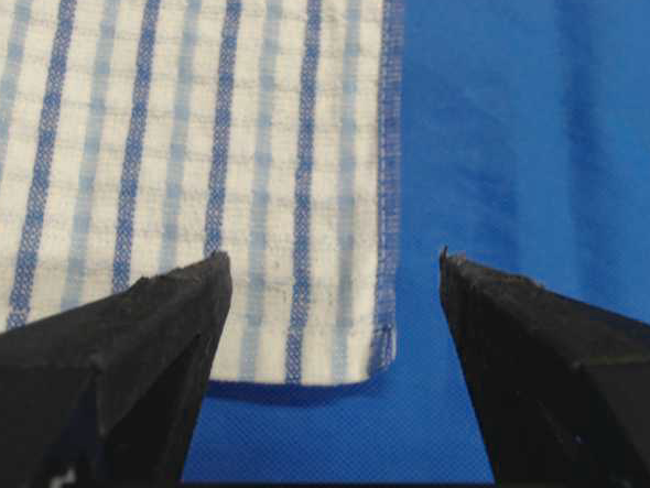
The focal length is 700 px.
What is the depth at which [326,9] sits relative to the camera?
9.29 inches

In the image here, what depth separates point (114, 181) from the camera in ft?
0.719

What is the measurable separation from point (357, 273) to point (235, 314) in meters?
0.039

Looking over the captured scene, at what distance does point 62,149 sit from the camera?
0.220 metres

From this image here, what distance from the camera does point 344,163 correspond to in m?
0.225

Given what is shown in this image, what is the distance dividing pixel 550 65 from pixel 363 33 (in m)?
0.064

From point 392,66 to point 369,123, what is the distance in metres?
0.022

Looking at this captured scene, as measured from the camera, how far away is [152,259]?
0.215 m

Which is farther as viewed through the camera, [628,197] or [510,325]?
[628,197]

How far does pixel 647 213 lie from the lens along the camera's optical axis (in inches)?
8.98

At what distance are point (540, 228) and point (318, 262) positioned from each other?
7.2 cm

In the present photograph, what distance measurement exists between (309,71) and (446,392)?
111 millimetres

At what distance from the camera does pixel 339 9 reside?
23.6 cm

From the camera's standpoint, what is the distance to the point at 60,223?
8.46 inches

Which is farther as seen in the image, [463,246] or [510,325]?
[463,246]

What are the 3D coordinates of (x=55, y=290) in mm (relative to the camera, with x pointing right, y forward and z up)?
(-81, 210, -14)

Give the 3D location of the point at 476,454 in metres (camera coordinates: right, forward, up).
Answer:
(0.045, 0.207, -0.062)

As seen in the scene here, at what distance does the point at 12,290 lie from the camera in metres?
0.209

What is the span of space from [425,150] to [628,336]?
0.140 meters

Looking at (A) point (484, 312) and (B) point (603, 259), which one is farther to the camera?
(B) point (603, 259)

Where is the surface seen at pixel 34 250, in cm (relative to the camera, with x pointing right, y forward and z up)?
(-8.9, 21.2, -0.2)
